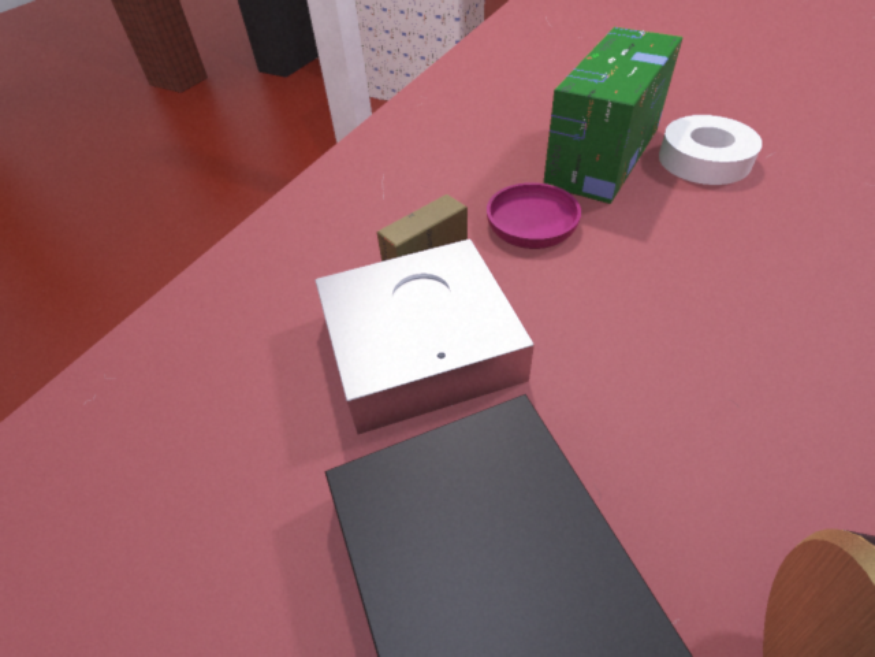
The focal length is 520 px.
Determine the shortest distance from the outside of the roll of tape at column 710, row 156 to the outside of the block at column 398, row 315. roughly 18.9 centimeters
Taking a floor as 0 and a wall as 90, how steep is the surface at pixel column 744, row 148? roughly 0 degrees
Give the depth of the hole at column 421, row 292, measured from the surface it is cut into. roughly 0.3 centimeters
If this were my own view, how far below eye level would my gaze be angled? roughly 48 degrees
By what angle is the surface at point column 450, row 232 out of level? roughly 90 degrees
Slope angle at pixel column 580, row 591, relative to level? roughly 0 degrees
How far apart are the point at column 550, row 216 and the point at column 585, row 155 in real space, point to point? roughly 4.7 centimeters
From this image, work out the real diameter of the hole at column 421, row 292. roughly 3.2 centimeters
